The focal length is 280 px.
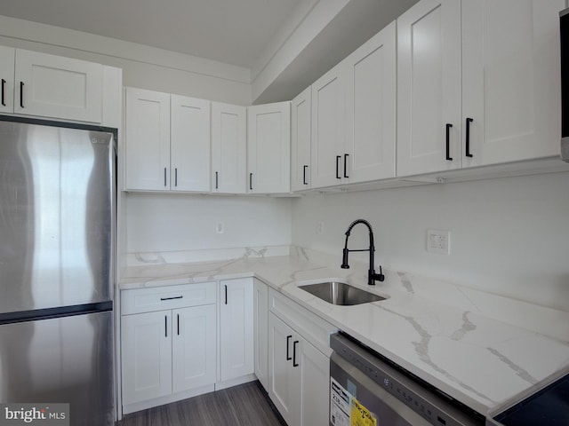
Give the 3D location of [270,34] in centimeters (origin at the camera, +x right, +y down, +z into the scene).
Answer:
(-11, -139, 219)

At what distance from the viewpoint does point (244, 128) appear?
7.82 feet

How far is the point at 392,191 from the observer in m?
1.72

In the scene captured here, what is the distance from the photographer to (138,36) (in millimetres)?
2232

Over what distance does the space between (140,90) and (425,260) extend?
7.15 feet

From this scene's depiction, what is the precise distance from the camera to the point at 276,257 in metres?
2.75

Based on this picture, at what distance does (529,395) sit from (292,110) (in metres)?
2.04

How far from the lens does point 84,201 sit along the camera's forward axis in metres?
1.46

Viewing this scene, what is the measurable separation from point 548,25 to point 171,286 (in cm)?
210

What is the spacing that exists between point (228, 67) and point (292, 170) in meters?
1.29

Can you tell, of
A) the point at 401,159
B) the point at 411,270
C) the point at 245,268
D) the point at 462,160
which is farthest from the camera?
the point at 245,268

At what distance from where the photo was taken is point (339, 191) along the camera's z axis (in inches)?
81.7

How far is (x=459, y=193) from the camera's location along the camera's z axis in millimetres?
1335

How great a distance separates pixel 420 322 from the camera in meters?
1.13

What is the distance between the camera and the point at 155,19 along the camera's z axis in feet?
6.65

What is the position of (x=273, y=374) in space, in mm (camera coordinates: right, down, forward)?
(-71, 1026, 1798)

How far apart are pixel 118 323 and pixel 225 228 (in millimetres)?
1141

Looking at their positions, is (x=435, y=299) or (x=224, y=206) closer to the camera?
(x=435, y=299)

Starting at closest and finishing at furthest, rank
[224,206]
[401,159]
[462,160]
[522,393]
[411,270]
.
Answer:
[522,393] < [462,160] < [401,159] < [411,270] < [224,206]

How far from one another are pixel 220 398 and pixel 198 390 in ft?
0.54

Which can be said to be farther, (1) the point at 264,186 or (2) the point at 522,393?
(1) the point at 264,186

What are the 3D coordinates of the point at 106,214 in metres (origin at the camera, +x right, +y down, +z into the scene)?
(-0.95, 0.01, 1.51)

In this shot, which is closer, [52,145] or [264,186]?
[52,145]
